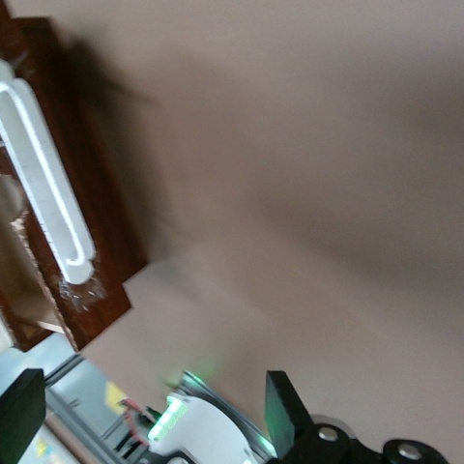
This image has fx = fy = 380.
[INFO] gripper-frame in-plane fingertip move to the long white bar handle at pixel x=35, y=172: left by 112 mm; up by 80 mm
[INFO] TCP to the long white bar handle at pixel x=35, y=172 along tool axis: 175 mm
